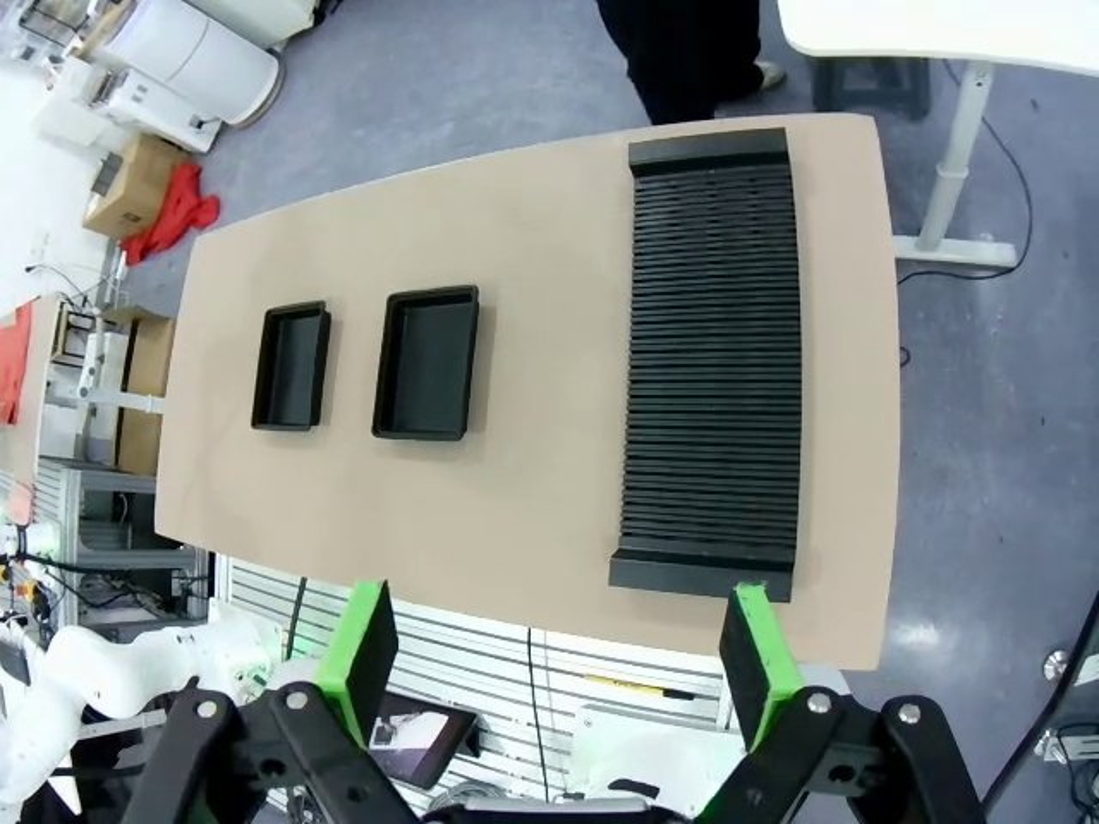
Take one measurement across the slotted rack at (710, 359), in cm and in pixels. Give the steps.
Actual size ≈ 17.9 cm
Opposite edges: (628, 358), (801, 366)
Size in the image = sqrt((801 - 628)^2 + (366 - 358)^2) = 173 px
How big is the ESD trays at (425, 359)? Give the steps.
Actual size ≈ 18.9 cm
Opposite edges: (418, 438), (433, 289)
Size in the image = sqrt((433 - 418)^2 + (438 - 289)^2) = 150 px
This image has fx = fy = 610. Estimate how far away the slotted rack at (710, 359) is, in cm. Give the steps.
Distance = focal length * actual size / size in the image = 610 * 17.9 / 173 = 63.1 cm
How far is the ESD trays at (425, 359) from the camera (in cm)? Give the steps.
Distance = focal length * actual size / size in the image = 610 * 18.9 / 150 = 76.9 cm
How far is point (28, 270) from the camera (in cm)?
242.5
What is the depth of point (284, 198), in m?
2.280
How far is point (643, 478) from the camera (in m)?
0.616
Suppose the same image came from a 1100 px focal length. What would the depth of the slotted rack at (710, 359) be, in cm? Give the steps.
Distance = focal length * actual size / size in the image = 1100 * 17.9 / 173 = 113.8 cm
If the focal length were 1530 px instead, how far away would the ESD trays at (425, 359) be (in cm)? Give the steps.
Distance = focal length * actual size / size in the image = 1530 * 18.9 / 150 = 192.8 cm
